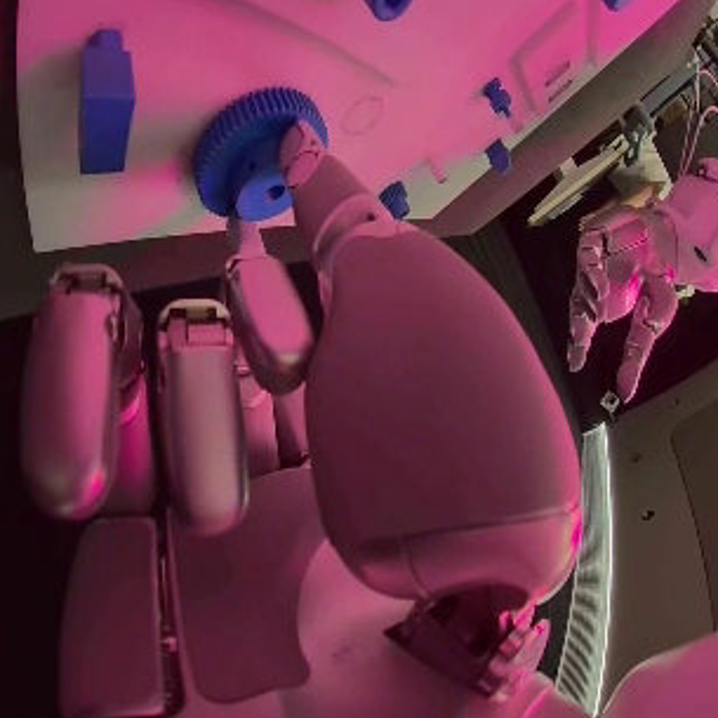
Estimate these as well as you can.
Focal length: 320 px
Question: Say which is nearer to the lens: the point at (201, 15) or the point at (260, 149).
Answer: point at (201, 15)

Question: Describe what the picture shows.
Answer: Under pink lighting, a robotic hand holds a blue gear at a pale panel with other blue parts on it, while another robotic hand is visible at the right.

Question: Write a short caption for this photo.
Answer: A robotic hand grips a blue gear under pink light.

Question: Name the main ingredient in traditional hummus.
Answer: Chickpeas

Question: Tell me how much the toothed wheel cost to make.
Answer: I can't tell what it cost to make from a photo.

